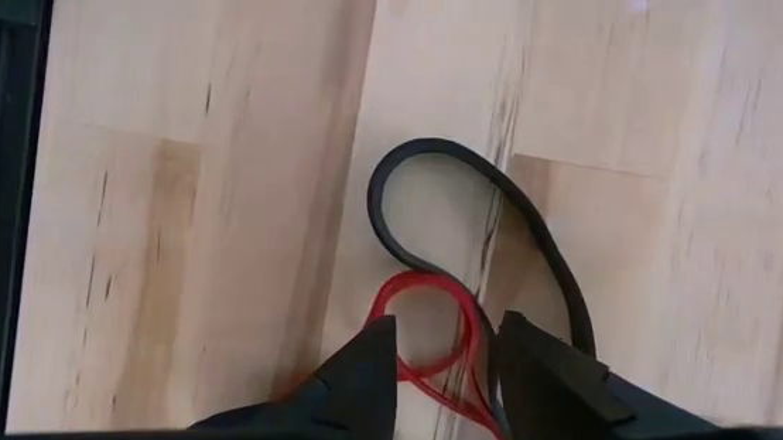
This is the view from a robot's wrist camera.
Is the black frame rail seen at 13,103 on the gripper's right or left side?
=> Left
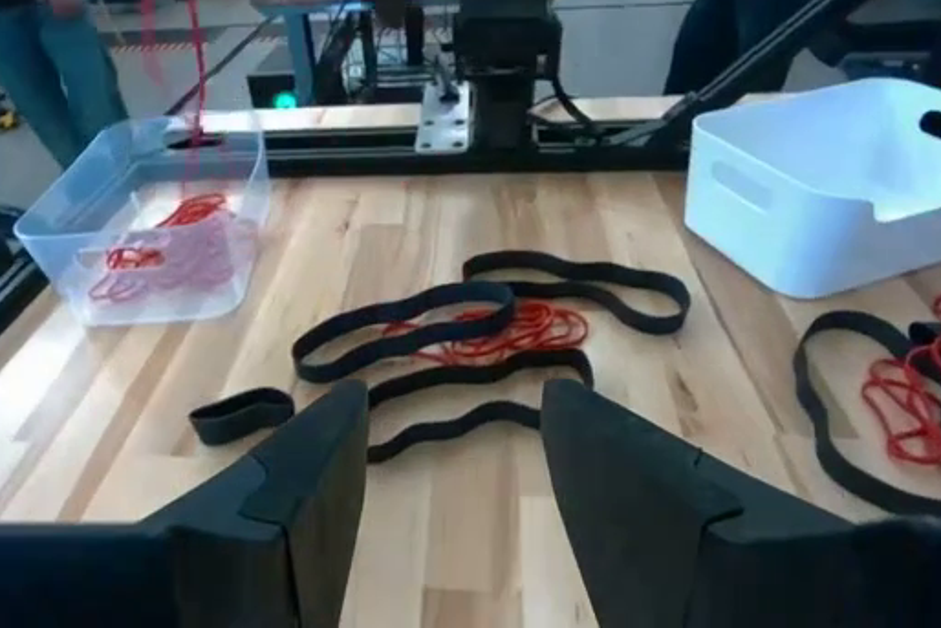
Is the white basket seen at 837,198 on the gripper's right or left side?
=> Right
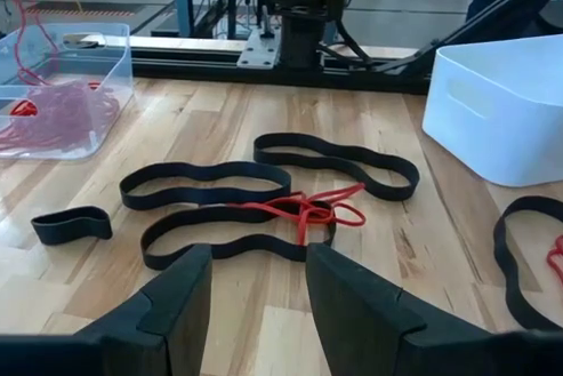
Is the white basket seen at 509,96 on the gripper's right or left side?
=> Right
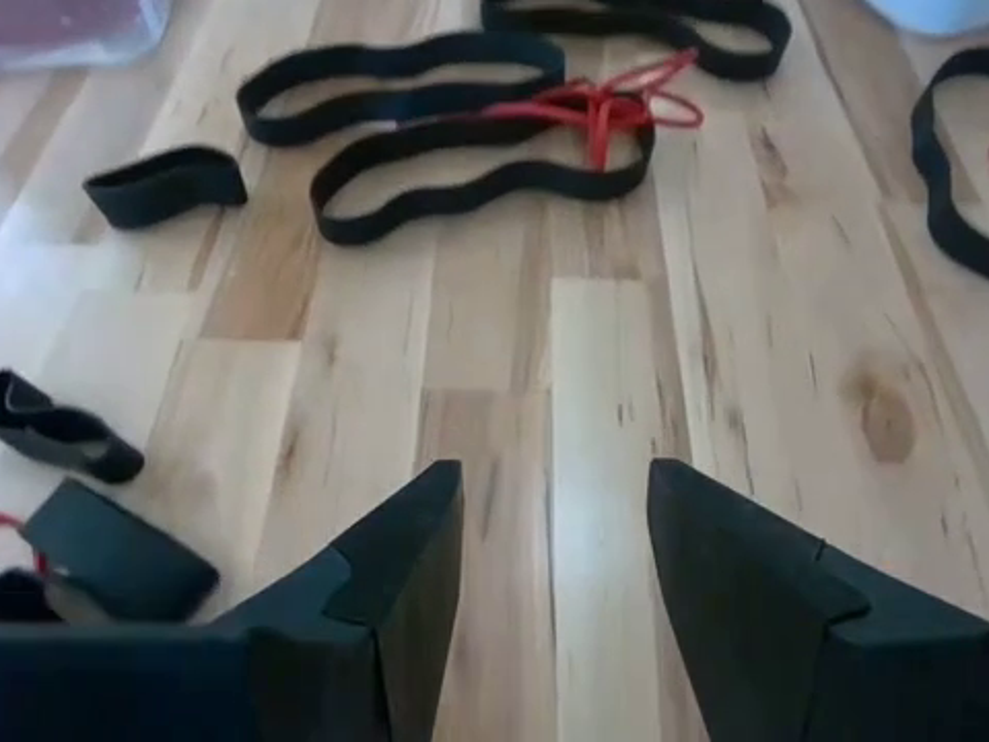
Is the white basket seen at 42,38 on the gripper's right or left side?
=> Left
